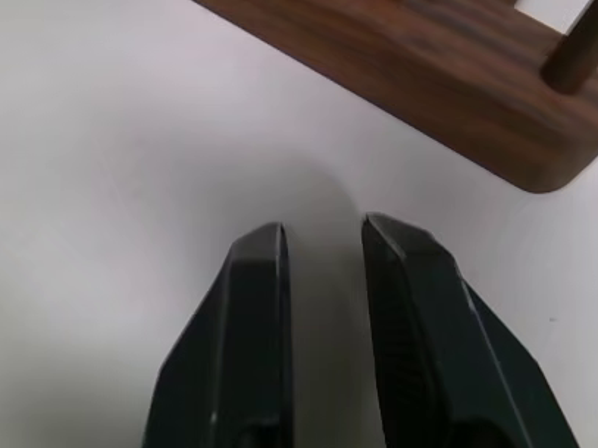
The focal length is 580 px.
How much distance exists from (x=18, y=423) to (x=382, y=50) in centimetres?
8.8

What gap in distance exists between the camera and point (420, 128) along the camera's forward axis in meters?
0.116

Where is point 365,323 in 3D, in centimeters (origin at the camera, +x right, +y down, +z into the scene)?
(1.1, 1.7, 10.0)

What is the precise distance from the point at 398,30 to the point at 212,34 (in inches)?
1.65

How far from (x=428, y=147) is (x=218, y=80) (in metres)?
0.045

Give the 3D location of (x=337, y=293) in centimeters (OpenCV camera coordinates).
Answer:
(0.7, 1.2, 10.2)

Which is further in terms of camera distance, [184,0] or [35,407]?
[184,0]

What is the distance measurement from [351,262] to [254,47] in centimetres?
5.2

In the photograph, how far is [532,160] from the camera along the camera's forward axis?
10.8 centimetres

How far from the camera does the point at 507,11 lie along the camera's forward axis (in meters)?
0.108

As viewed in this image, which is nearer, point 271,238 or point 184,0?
point 271,238

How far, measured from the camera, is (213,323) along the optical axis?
0.229 feet

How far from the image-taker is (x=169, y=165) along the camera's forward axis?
0.359 ft

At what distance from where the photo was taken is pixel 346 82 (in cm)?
12.0

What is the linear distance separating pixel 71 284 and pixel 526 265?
82mm

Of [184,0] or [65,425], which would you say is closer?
[65,425]

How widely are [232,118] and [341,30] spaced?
1.07 inches

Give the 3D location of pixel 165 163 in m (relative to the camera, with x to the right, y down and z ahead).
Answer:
(-0.026, -0.012, 0.109)

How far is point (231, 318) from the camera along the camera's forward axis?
0.069 meters

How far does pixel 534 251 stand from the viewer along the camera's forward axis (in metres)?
0.110

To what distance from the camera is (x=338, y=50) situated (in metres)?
0.114
